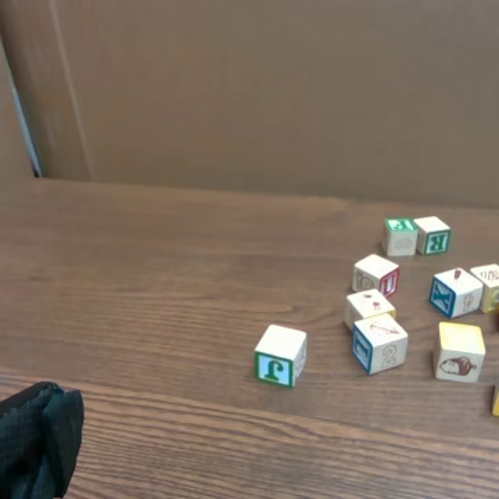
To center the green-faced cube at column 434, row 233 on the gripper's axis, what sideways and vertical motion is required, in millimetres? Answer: right by 156 mm, then down by 121 mm
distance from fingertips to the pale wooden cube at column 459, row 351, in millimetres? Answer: 255 mm
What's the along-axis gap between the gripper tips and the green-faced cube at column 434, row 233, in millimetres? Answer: 365 mm
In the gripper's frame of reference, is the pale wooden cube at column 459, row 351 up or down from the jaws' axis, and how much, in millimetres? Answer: down by 131 mm
